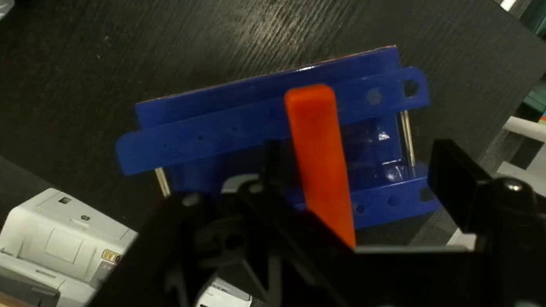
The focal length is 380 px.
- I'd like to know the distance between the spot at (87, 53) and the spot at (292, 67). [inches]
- 6.2 inches
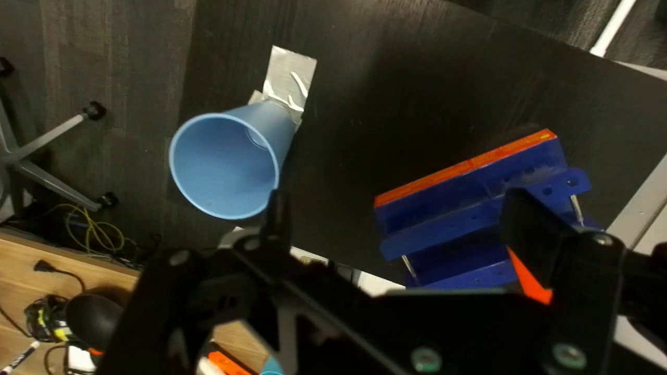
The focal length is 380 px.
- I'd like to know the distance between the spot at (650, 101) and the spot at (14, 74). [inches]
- 73.1 inches
